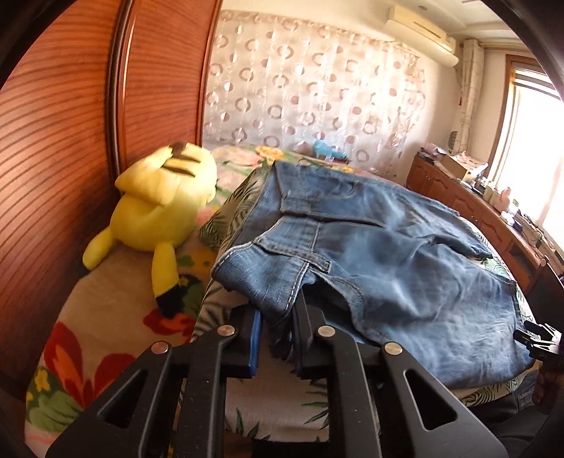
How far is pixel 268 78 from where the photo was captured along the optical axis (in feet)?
5.178

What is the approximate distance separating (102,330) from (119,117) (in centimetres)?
54.7

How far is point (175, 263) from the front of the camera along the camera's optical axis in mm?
440

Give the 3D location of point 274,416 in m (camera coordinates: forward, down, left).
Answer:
(0.107, 0.116, 0.002)

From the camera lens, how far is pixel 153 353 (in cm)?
6.1

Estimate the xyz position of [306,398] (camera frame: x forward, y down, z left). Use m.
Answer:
(0.120, 0.111, -0.020)

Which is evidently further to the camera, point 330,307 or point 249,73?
point 249,73

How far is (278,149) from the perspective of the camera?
137.4cm

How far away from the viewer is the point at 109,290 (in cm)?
36.9

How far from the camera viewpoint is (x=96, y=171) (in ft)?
1.446

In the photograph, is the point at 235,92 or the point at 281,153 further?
the point at 235,92

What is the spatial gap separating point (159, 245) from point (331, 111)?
6.345 feet

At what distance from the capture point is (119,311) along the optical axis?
34.3 cm

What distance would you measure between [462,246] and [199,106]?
4.103 feet

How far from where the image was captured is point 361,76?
4.926 feet

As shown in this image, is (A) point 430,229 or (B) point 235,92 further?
(B) point 235,92

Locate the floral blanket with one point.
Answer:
[88, 345]

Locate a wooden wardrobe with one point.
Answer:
(71, 123)

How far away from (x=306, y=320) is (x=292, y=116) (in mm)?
2069

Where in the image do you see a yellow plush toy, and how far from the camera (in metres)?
[162, 208], 0.405 metres
